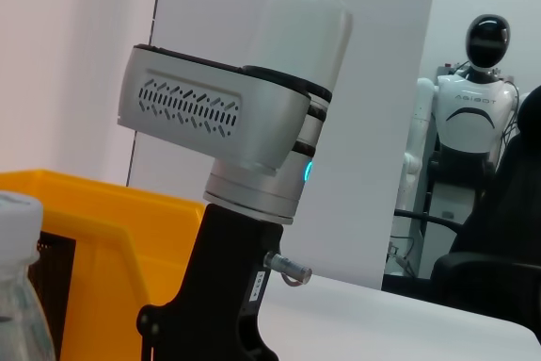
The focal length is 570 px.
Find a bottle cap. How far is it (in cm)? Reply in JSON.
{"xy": [20, 209], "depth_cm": 18.4}
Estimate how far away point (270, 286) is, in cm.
72.0
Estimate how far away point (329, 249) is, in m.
0.817
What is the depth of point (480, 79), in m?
2.173
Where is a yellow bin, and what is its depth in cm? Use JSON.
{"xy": [126, 238], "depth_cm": 41.2}
